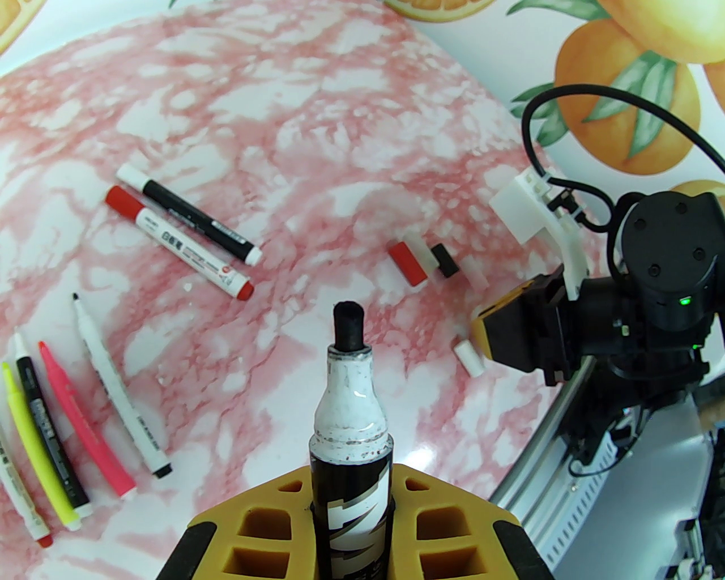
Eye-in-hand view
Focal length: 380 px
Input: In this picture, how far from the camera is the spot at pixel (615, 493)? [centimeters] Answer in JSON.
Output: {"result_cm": 32.8}
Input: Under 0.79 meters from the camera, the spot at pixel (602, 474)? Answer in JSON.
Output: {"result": true}
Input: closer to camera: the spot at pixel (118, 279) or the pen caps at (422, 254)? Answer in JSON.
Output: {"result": "spot at pixel (118, 279)"}
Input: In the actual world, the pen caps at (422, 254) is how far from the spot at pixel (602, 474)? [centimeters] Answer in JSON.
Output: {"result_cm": 34.0}
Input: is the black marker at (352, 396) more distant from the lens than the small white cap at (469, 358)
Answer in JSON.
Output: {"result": false}
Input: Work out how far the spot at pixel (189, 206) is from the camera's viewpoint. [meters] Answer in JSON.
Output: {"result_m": 0.265}
